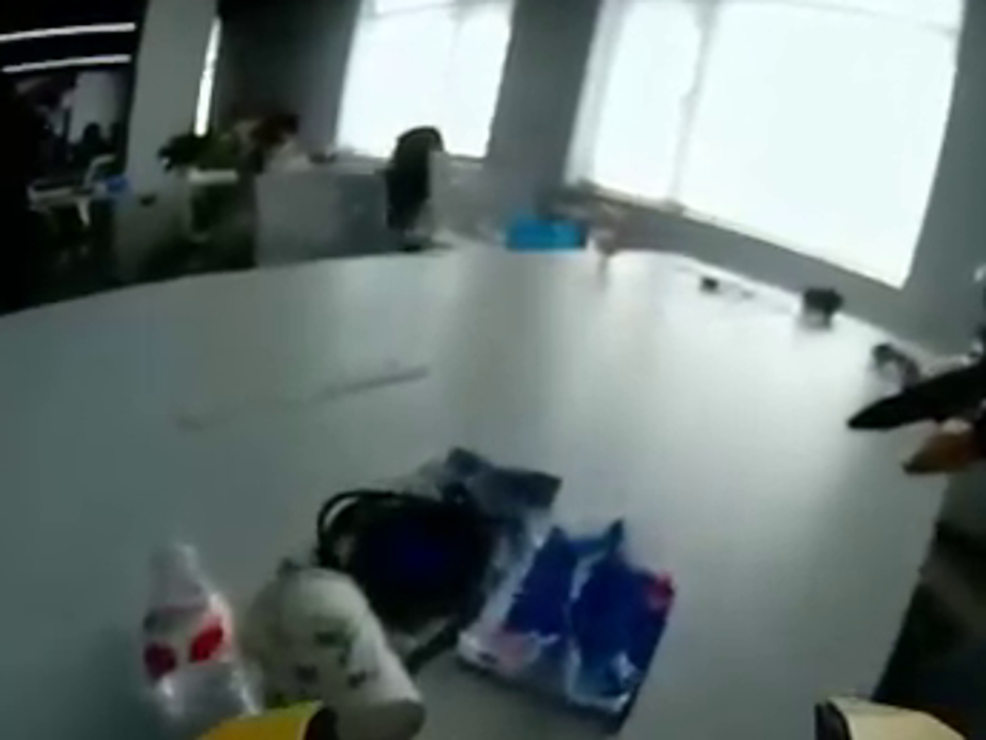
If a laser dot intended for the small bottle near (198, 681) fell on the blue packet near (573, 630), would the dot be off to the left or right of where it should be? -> Right.
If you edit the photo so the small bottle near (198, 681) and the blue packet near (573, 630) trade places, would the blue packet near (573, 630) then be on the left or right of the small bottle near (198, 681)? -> Left.
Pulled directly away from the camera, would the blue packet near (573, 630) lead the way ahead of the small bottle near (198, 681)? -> Yes.
